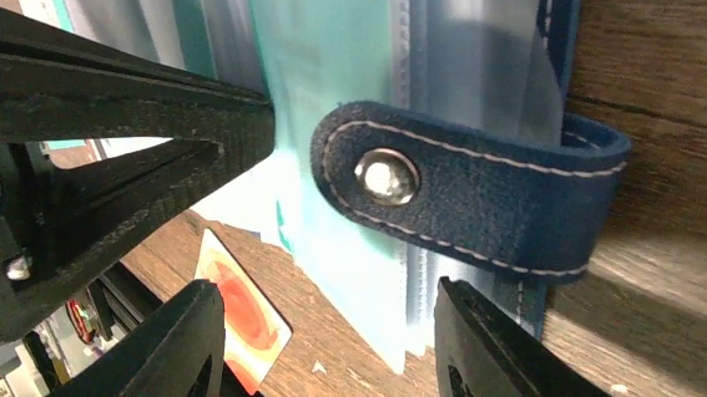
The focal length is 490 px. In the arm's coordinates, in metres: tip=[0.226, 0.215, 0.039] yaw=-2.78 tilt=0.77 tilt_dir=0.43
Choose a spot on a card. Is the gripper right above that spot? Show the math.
Card: pixel (256, 331)
Spot straight below the gripper: (370, 275)
Gap right in the image ≈ -0.071 m
Gap up in the image ≈ -0.092 m
Image right, in the arm's axes = (cos(yaw), sin(yaw)) = (cos(-2.78), sin(-2.78)) = (-0.935, -0.354)
Image up, in the arm's axes = (-sin(yaw), cos(yaw)) = (0.354, -0.935)
Move = gap right × image right + gap up × image up = -0.071 × (-0.935, -0.354) + (-0.092) × (0.354, -0.935) = (0.034, 0.111) m
New position = tip + move = (0.226, 0.215) + (0.034, 0.111) = (0.260, 0.326) m
Length of the move = √(0.034² + 0.111²) = 0.116 m
Lined up (within 0.02 m)? 0.116 ≥ 0.02, so no
